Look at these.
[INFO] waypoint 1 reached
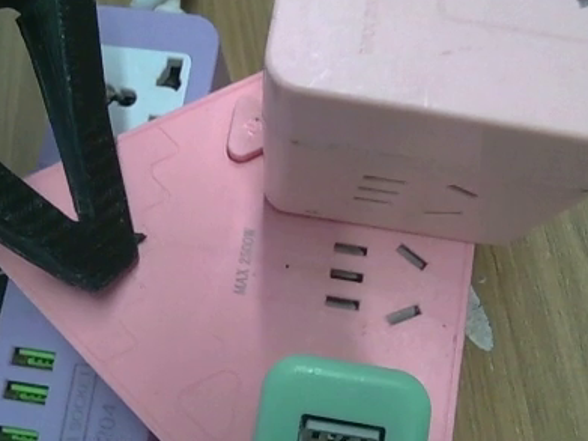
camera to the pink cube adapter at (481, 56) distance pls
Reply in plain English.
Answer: The camera is 8.4 cm from the pink cube adapter at (481, 56).
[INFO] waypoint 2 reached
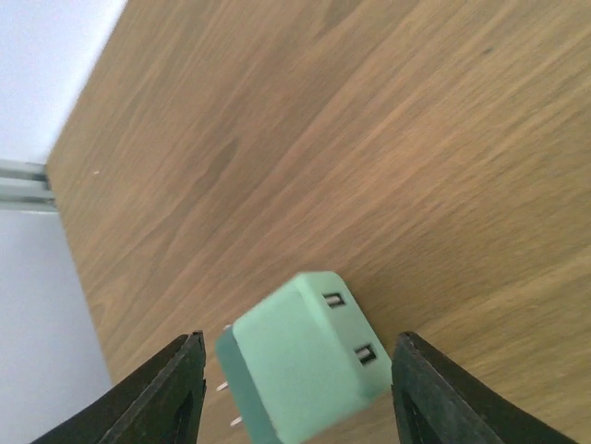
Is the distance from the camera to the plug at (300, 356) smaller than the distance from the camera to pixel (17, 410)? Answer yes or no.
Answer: Yes
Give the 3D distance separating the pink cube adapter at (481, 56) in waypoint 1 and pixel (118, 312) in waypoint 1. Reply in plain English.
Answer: Looks like 9.4 cm.
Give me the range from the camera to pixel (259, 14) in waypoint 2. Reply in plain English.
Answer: Around 14.8 cm.
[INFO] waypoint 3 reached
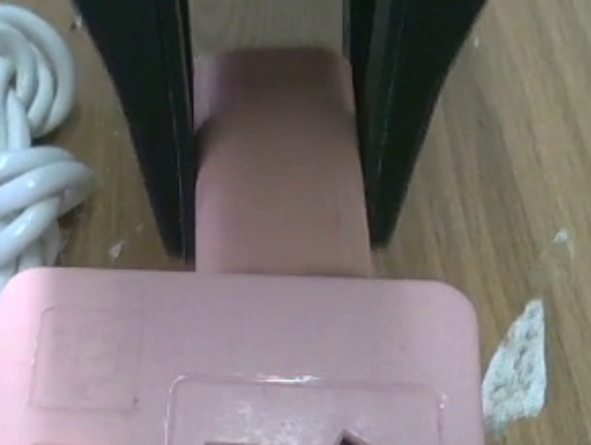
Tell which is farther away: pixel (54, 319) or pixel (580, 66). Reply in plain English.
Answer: Pixel (580, 66) lies farther out.
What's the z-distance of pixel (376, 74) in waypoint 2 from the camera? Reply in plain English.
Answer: That's 11.8 cm.
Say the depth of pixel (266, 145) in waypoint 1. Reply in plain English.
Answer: Roughly 10.7 cm from the viewpoint.
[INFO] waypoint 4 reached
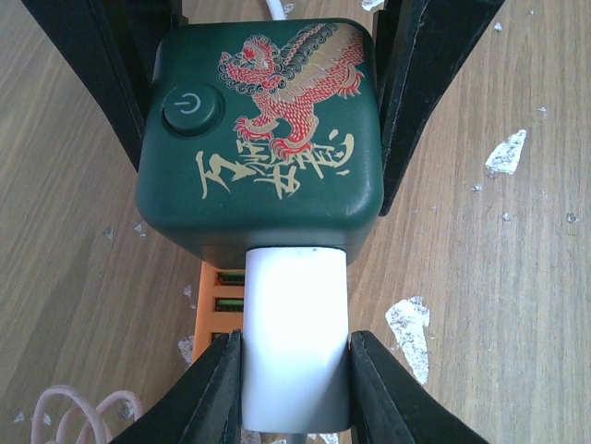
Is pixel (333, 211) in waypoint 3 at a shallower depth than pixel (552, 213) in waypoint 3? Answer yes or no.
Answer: Yes
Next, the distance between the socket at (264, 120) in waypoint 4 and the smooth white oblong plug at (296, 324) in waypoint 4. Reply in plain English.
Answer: ~4.7 cm
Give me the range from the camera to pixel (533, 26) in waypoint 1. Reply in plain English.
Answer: About 8.5 cm from the camera.
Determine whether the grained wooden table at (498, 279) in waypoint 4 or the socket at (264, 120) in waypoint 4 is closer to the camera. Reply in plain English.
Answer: Going with the socket.
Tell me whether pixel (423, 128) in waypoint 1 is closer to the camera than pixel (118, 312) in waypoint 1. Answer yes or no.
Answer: Yes
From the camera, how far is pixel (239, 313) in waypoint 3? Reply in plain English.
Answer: Maybe 9.4 cm.
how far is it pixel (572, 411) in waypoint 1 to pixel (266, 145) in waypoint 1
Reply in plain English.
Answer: My estimate is 10.1 cm.
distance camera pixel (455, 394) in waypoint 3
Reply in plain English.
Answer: Maybe 9.0 cm.
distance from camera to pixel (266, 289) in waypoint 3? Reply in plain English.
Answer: That's 9.6 cm.
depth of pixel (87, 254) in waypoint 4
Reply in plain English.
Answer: 17.6 cm.
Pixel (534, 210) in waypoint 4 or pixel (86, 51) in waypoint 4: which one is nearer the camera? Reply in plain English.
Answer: Pretty sure it's pixel (86, 51) in waypoint 4.
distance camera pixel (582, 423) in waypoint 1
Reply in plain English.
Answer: Its depth is about 14.0 cm.
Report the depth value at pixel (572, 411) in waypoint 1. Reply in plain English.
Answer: The depth is 14.1 cm.
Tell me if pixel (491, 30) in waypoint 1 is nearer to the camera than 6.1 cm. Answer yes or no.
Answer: No
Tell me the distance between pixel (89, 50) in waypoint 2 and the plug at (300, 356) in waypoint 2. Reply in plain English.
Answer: About 25.7 cm.
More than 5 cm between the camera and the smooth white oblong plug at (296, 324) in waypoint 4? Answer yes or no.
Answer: Yes
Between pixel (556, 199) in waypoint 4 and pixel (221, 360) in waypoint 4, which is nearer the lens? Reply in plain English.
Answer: Should be pixel (221, 360) in waypoint 4.
